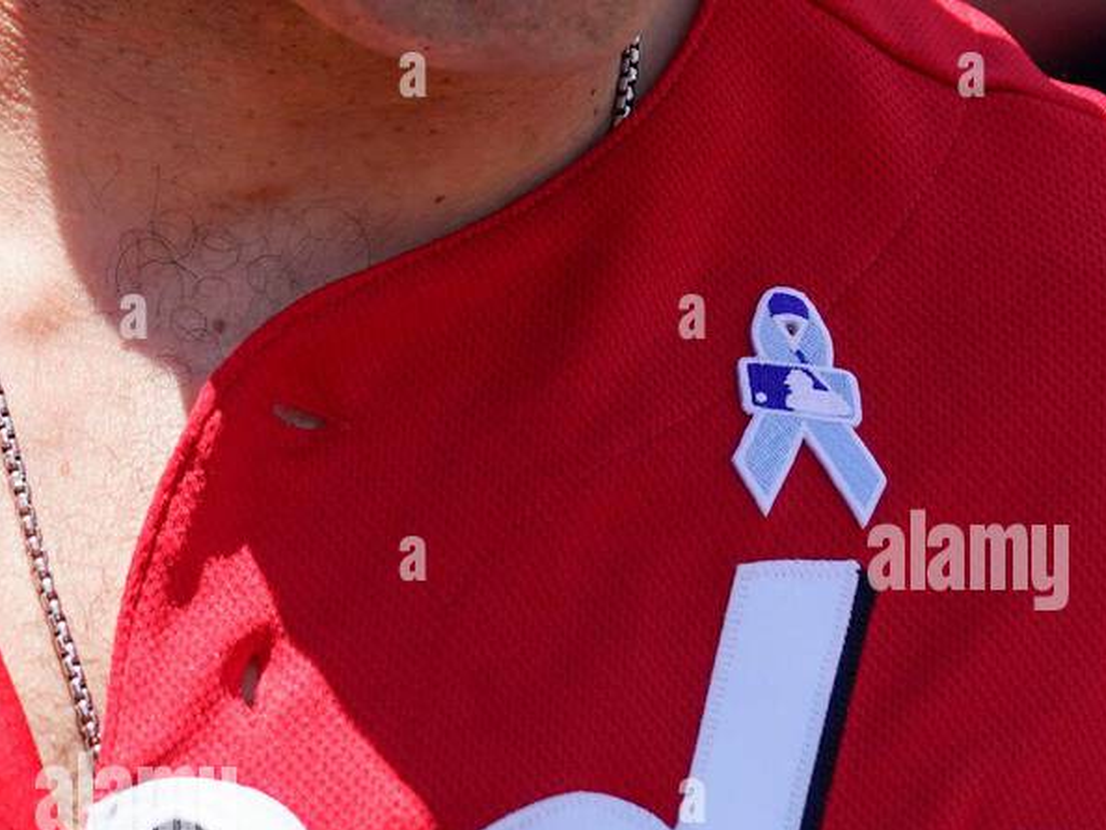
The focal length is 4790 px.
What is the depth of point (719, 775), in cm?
79.9
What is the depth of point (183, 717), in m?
0.796
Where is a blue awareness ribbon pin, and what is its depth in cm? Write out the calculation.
Position in the image: (803, 408)
Edges: (768, 291), (861, 523)
Apparent size = sqrt((861 - 768)**2 + (523 - 291)**2) = 250 px
Actual size ~ 4.3 cm
Distance from the camera = focal length * actual size / apparent size = 4790 * 4.3 / 250 = 82.4 cm
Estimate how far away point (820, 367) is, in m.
0.837
